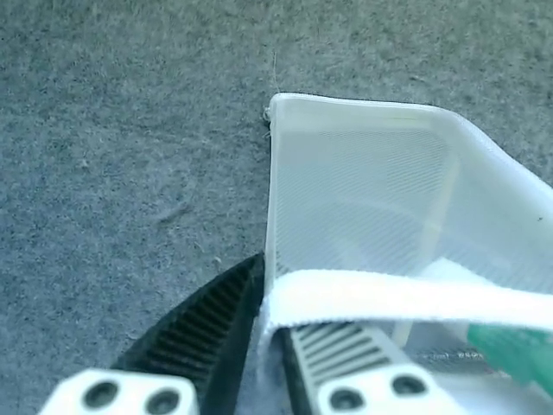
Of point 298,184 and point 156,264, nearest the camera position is point 298,184.
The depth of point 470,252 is 23.7 cm.
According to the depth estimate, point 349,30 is 27.4 cm from the camera.
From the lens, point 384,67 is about 27.3 cm away.
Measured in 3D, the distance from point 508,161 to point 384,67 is 10.4 cm.
